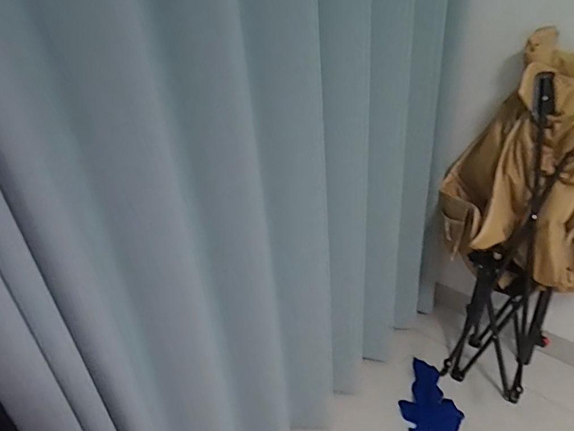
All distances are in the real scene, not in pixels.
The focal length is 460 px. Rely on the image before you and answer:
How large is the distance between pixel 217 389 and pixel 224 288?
1.017 ft

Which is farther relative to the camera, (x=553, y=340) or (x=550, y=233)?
(x=553, y=340)

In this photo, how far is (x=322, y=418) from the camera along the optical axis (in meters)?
1.304

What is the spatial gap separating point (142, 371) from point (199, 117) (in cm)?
65.4

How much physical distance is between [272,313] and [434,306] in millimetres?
755

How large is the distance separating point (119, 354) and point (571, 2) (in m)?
1.458

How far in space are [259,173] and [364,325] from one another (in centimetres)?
70.6

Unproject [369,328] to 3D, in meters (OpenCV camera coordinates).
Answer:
(0.255, 0.347, 1.395)

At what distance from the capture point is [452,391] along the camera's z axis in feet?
4.637

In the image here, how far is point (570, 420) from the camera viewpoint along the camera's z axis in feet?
4.245

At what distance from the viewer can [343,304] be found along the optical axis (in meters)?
1.275

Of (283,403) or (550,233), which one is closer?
(550,233)

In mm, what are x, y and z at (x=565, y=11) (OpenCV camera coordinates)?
(759, -558, 1214)

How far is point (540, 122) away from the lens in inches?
42.99

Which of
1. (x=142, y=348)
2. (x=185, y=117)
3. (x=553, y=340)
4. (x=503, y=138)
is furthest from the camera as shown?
(x=553, y=340)

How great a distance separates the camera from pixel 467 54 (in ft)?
4.006

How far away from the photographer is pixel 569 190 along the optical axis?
1075 mm

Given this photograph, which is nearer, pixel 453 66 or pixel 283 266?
pixel 283 266

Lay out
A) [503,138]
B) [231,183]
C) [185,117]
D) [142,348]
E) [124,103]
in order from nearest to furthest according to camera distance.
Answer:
[124,103] → [185,117] → [231,183] → [142,348] → [503,138]

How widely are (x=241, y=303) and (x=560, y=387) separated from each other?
999mm

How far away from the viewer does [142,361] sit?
1071mm

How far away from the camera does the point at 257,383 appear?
1.235 metres

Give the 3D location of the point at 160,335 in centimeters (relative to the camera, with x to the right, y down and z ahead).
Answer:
(-29.4, 27.9, 107.4)
